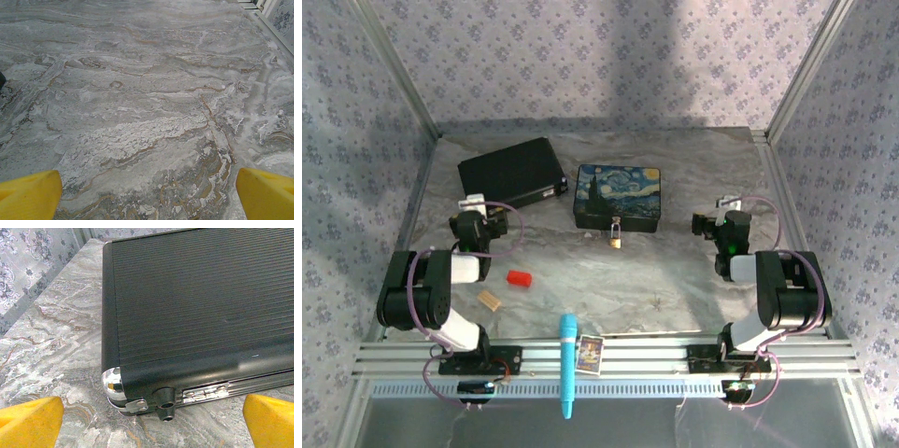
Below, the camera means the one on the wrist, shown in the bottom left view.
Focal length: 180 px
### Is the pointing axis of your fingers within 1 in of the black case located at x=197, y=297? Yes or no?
No.

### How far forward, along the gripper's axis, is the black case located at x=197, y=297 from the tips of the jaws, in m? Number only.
0.07

